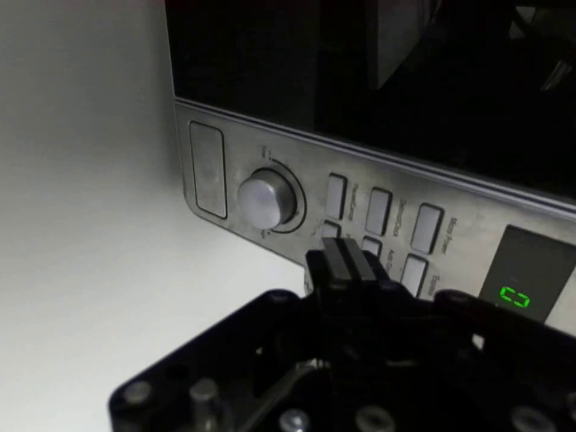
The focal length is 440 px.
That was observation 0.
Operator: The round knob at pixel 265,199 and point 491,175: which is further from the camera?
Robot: the round knob at pixel 265,199
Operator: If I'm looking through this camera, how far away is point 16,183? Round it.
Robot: 21 cm
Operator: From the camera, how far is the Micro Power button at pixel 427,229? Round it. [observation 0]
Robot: 19 cm
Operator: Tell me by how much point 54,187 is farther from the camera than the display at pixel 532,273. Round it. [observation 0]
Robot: 6 cm
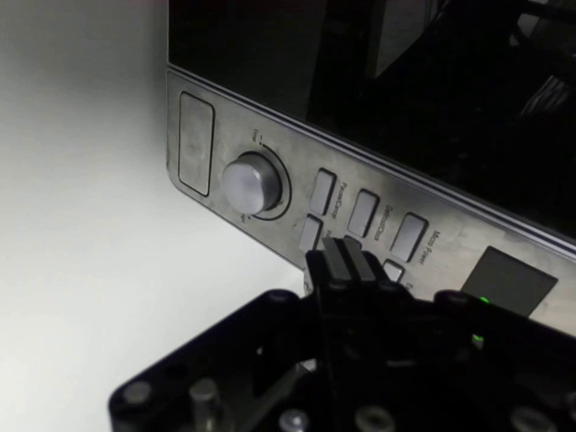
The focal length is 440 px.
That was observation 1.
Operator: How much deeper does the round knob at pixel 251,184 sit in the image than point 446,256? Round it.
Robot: 4 cm
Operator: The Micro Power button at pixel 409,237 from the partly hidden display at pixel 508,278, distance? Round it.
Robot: 4 cm
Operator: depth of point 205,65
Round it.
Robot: 22 cm
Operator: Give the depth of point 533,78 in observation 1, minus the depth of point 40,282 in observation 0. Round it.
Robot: -10 cm
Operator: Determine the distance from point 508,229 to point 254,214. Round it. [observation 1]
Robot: 12 cm
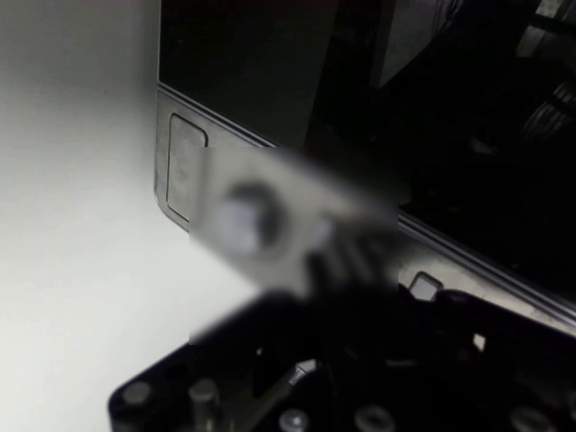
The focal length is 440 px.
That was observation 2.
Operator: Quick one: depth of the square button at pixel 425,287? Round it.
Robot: 16 cm
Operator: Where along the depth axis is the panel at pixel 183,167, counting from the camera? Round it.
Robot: 23 cm
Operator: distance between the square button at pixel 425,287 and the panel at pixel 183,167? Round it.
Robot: 14 cm
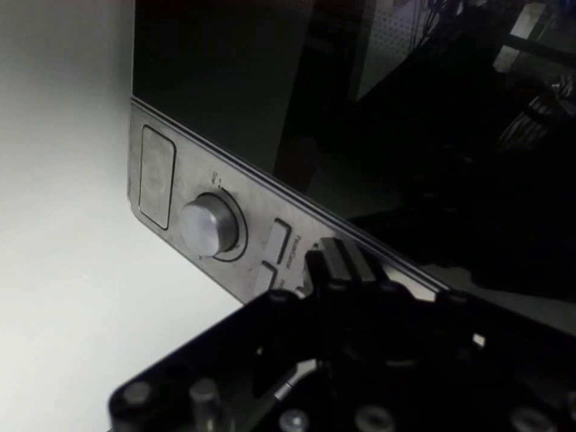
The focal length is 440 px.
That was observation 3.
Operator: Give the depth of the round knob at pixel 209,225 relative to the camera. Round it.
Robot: 22 cm
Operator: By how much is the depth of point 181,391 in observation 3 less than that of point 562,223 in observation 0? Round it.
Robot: 7 cm
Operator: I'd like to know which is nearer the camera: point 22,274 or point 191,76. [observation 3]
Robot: point 191,76
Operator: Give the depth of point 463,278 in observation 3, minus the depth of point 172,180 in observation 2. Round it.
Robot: -9 cm
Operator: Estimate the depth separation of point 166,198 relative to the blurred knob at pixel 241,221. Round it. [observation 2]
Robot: 5 cm
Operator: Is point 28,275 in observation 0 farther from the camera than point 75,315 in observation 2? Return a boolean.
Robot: false
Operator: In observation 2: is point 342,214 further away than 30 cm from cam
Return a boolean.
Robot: false
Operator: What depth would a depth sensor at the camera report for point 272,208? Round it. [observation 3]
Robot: 20 cm
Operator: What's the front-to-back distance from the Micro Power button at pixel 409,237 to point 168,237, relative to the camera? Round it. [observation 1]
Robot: 15 cm
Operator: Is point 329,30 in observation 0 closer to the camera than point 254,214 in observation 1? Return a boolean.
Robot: true
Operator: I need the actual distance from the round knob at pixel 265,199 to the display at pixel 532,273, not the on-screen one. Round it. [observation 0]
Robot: 12 cm
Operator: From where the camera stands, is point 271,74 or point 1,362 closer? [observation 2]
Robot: point 271,74
